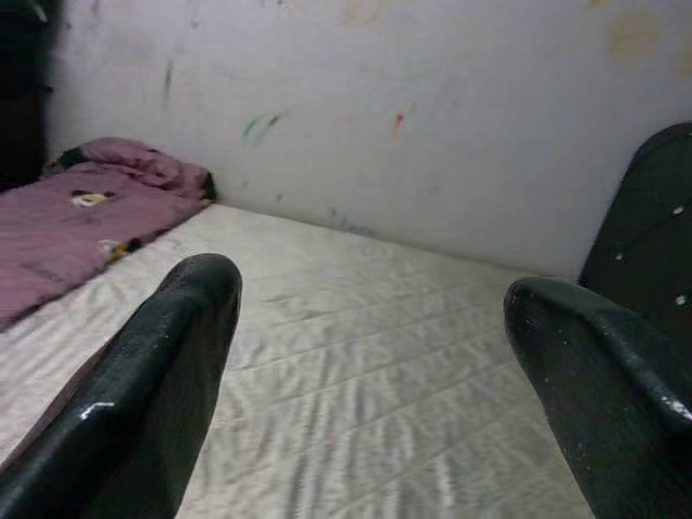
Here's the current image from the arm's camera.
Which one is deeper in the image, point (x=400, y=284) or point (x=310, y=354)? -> Point (x=400, y=284).
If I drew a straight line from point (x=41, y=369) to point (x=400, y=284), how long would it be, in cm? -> 80.7 centimeters.
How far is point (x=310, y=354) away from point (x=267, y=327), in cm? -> 11.2 centimeters.
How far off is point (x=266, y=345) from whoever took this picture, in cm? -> 83.3 centimeters.
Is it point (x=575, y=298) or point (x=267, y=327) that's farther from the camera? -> Point (x=267, y=327).
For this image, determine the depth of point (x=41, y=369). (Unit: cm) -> 67.2 centimeters.
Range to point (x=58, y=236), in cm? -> 100.3 centimeters.
